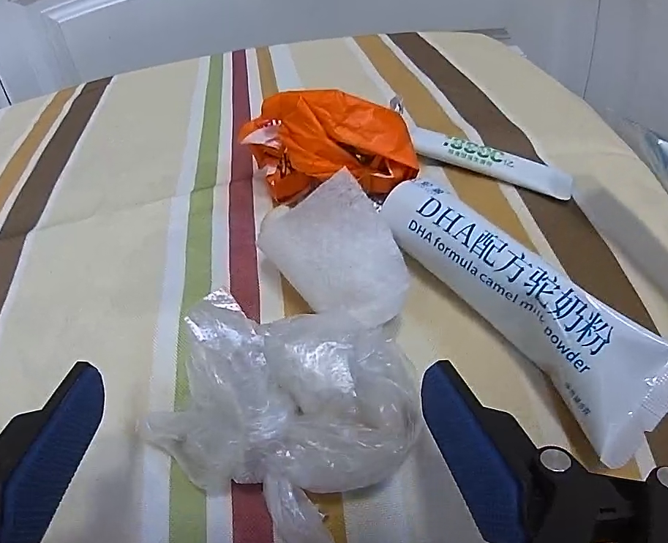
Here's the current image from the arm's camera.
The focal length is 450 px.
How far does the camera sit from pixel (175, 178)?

0.233m.

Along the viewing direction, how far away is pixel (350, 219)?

0.137m.

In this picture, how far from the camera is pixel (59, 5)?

0.360m.

